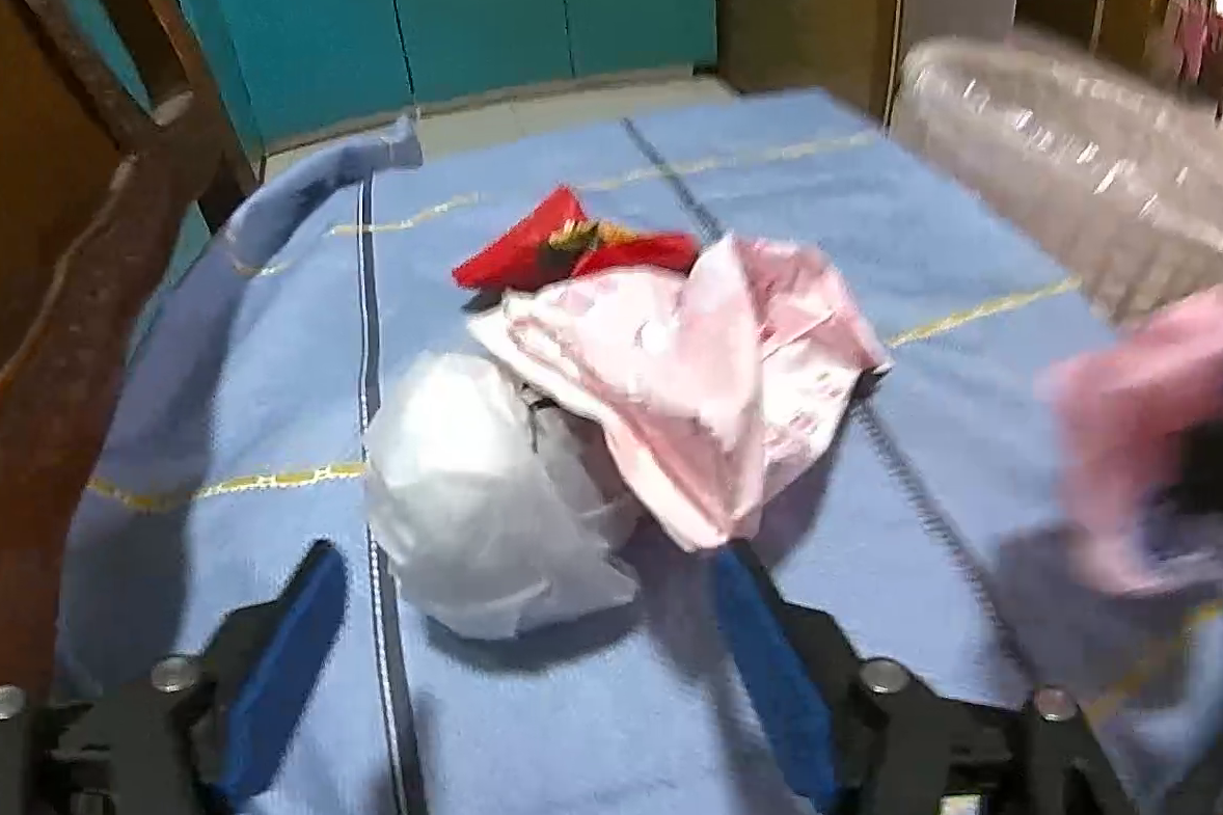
Operator: What's the end-to-end length of the white bag near (484, 498) (centimetres)? Digits only.
Robot: 7.1
Operator: Estimate the white bag near (484, 498)'s real width, not how big it looks in the image. [centimetres] Digits only.
Robot: 4.9
Operator: Tell me the distance from the viewpoint to the pale pink bag near (708, 372). [centimetres] Digits only.
Robot: 12.9
